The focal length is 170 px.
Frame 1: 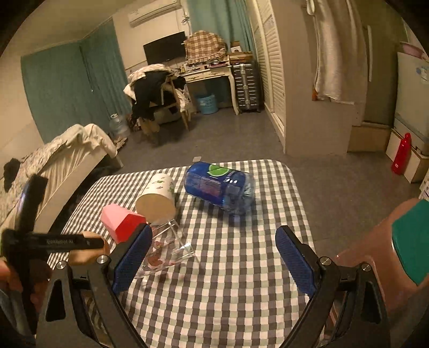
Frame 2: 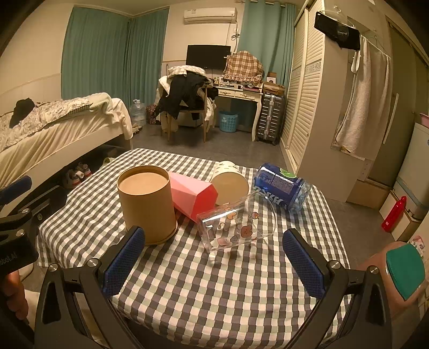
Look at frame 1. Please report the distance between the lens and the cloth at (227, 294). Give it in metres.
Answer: 0.17
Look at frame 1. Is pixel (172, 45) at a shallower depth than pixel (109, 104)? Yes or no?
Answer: Yes
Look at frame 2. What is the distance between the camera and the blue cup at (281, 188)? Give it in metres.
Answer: 0.29
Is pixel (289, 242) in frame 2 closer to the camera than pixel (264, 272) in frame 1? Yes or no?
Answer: Yes
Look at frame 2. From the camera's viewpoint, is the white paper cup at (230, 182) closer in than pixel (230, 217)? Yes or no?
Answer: No
